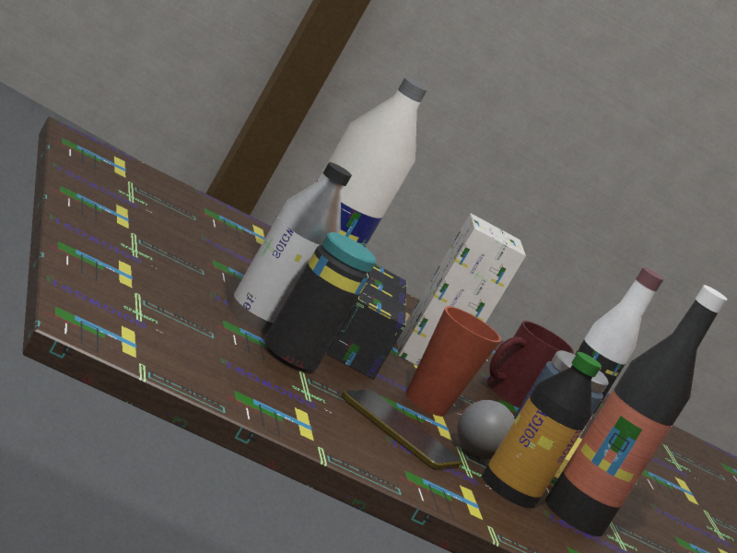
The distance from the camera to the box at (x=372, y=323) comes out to 8.1 feet.
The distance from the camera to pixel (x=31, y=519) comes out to 11.6 feet.
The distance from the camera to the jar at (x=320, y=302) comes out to 7.7 feet.
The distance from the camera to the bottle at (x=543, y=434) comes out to 7.6 feet.
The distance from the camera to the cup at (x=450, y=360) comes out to 8.1 feet.
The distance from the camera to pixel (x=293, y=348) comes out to 7.7 feet.
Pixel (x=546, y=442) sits 7.6 feet from the camera.
